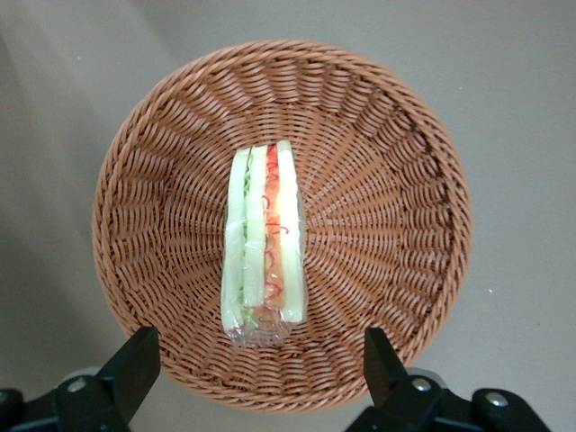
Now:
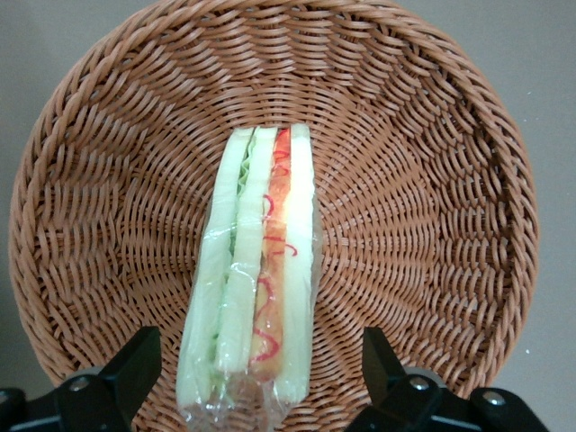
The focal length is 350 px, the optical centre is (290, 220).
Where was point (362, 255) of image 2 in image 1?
[344, 230]
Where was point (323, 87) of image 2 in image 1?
[298, 109]
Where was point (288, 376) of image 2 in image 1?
[289, 307]
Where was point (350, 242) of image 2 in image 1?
[333, 222]
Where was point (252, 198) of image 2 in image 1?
[254, 199]
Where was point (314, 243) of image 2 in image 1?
[300, 223]
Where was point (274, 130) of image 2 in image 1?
[265, 147]
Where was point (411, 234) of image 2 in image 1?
[380, 210]
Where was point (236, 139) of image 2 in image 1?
[238, 158]
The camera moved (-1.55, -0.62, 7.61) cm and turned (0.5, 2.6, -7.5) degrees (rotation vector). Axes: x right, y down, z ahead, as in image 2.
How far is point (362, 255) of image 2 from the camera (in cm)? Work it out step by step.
In image 1: (344, 230)
Lens distortion: small
Corrected for the turn = (344, 230) rotated by (-0.5, -2.6, 7.5) degrees = (326, 239)
Parallax in x = 326 - 362 = -36 px
Pixels from centre = 326 - 290 = 36 px
Depth = (focal length * move right - pixels from centre * move ahead) / parallax = (350 * (-1.55) - 36 * 7.61) / (-36) = (-542.5 - 273.96) / (-36) = -816.46 / (-36) = 22.7 cm
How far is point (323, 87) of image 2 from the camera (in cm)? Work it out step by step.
In image 1: (298, 109)
Lens distortion: small
Corrected for the turn = (298, 109) rotated by (-0.5, -2.6, 7.5) degrees = (296, 113)
Parallax in x = 296 - 323 = -27 px
Pixels from centre = 296 - 290 = 6 px
Depth = (focal length * move right - pixels from centre * move ahead) / parallax = (350 * (-1.55) - 6 * 7.61) / (-27) = (-542.5 - 45.66) / (-27) = -588.16 / (-27) = 21.8 cm
